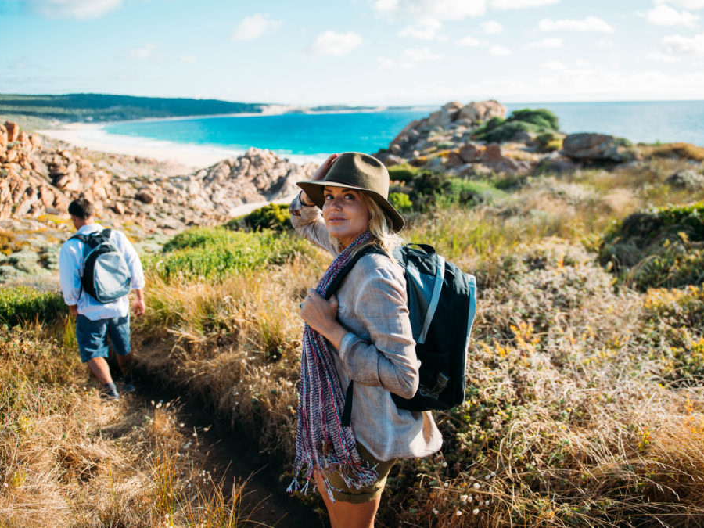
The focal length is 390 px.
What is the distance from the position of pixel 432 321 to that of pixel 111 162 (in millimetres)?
24195

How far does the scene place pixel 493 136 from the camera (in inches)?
1403

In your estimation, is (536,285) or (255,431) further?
(536,285)

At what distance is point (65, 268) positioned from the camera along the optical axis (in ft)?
11.5

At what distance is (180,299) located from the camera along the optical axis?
16.3ft

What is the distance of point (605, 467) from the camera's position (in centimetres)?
257

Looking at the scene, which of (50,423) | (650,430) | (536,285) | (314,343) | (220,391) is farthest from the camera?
(536,285)

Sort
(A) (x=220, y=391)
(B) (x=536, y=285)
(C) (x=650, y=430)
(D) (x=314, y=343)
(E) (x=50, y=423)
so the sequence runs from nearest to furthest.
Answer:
1. (D) (x=314, y=343)
2. (C) (x=650, y=430)
3. (E) (x=50, y=423)
4. (A) (x=220, y=391)
5. (B) (x=536, y=285)

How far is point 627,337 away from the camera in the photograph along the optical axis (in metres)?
3.99

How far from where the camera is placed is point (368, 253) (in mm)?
1583

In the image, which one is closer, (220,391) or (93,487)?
(93,487)

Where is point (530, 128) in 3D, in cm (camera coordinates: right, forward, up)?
(1637, 3593, 1241)

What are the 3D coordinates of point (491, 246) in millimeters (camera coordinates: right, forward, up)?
(2197, 6169, 271)

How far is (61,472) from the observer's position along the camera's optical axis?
9.33 feet

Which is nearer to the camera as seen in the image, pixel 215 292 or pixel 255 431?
pixel 255 431

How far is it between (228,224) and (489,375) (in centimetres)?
1235

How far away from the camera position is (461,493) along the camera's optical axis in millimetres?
2565

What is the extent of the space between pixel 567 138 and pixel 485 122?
27562 millimetres

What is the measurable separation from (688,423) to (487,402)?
137 cm

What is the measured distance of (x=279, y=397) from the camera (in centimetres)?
359

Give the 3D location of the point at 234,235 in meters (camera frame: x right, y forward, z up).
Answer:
(-2.96, 9.73, 0.72)

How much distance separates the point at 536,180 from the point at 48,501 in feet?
48.4

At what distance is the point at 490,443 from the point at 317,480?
148 cm
